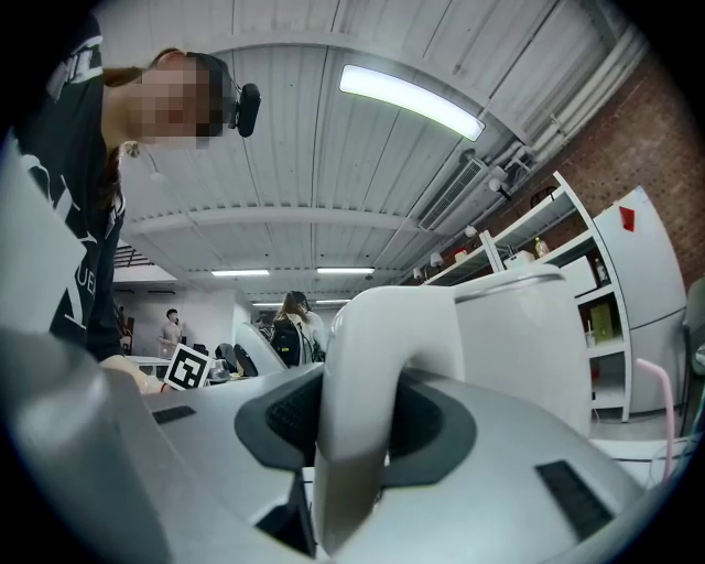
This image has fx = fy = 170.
1. Compute the depth of the spot at column 221, row 243 in camera coordinates. Give it in cm. Round it.
Approx. 259 centimetres
2. How far away from the viewer does the spot at column 331, row 299 sit (cm)? Round it.
Approx. 490 centimetres
3. distance camera the spot at column 249, row 187
Give it in cm. Round it.
Approx. 171 centimetres
4. Quick one: depth of the spot at column 444, row 176 (cm)? Round it.
Approx. 180 centimetres
5. Can you tell how far the spot at column 255, row 240 is from the camera (cm)? Round it.
Approx. 270 centimetres
6. Looking at this photo, what's the depth of the spot at column 224, row 336 (cm)? Round it.
Approx. 389 centimetres
7. Distance of the spot at column 331, row 299 relative to the spot at column 224, row 336 (cm)? Round it.
Approx. 335 centimetres
